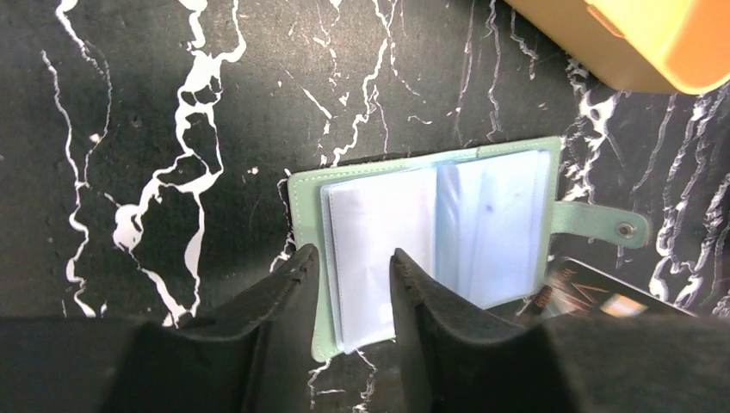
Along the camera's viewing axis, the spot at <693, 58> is 7.9 inches out.
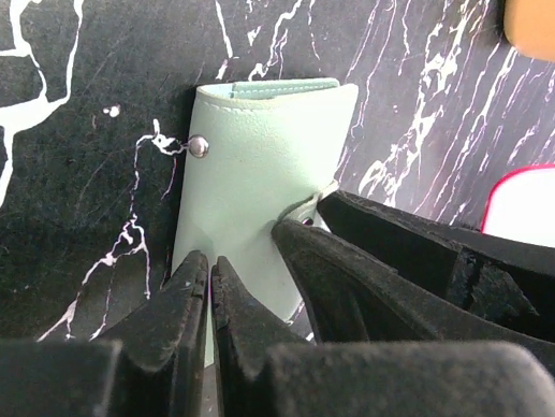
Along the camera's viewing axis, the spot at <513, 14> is 11.1 inches out.
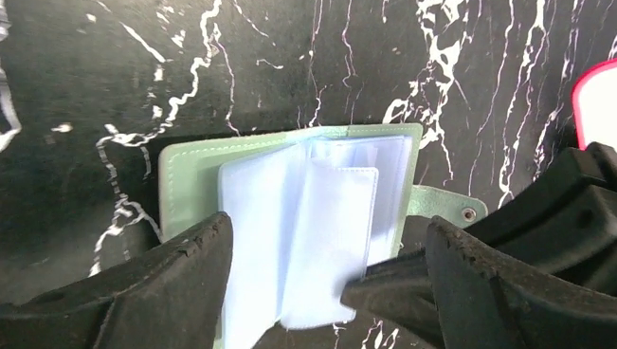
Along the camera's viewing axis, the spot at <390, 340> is 12.4 inches out.
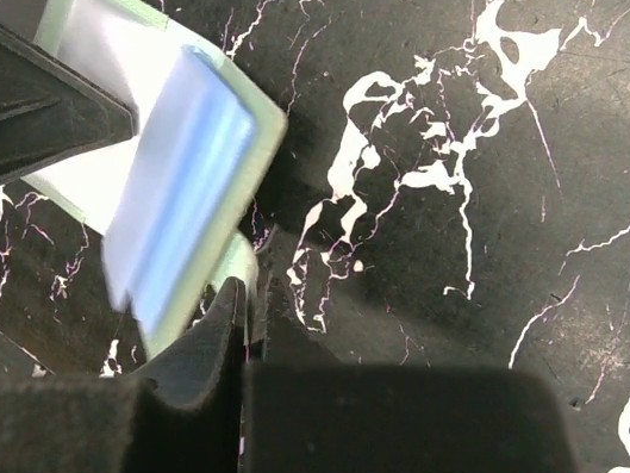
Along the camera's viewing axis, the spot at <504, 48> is 6.9 inches out.
